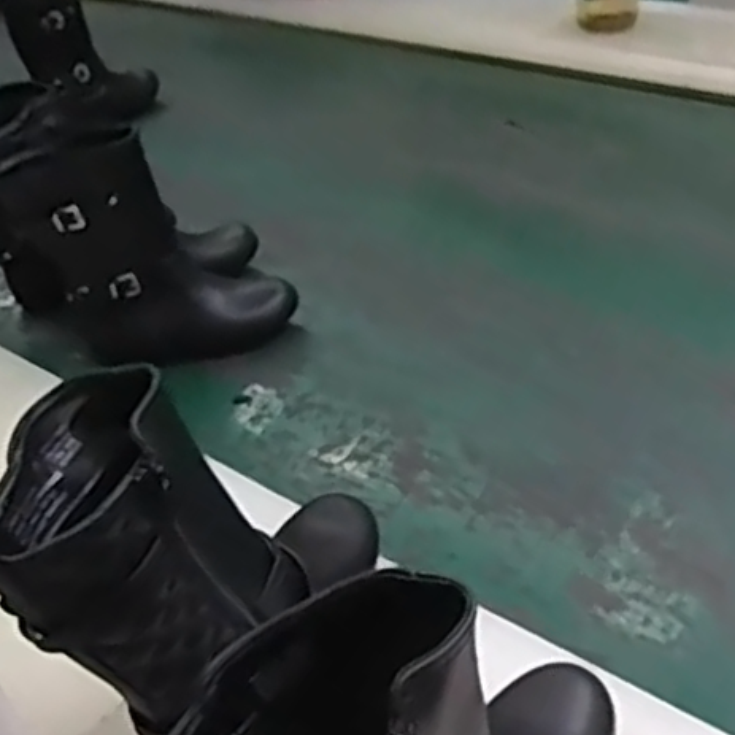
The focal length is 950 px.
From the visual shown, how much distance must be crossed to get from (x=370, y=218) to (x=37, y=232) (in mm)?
449

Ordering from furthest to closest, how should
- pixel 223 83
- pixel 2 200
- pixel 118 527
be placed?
1. pixel 223 83
2. pixel 2 200
3. pixel 118 527

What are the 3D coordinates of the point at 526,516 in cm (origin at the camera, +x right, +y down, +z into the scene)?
(11.1, 10.5, 65.5)

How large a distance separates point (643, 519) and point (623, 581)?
66 mm

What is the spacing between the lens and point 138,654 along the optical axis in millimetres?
387

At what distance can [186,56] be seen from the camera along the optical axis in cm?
151.0

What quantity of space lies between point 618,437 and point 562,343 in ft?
0.437

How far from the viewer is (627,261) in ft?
3.054

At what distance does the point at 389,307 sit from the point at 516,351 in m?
0.157

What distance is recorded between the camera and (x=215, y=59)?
4.923 feet

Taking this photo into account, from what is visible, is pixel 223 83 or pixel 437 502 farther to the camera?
pixel 223 83

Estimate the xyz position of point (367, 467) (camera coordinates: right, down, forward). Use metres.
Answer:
(0.001, 0.076, 0.723)

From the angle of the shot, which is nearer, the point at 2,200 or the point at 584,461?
the point at 584,461

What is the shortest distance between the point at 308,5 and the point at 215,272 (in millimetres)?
1072

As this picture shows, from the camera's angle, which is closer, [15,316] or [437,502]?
[437,502]

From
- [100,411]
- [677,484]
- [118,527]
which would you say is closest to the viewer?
[118,527]

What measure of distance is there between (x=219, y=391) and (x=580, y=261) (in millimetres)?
377

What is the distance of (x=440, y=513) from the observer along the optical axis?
0.670m

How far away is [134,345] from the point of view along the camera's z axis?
91.3cm

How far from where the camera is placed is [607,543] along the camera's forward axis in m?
0.625

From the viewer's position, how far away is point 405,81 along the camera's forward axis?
4.502 ft

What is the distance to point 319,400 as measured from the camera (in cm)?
80.5

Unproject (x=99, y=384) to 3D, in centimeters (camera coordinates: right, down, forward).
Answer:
(-11.4, 0.8, 42.7)
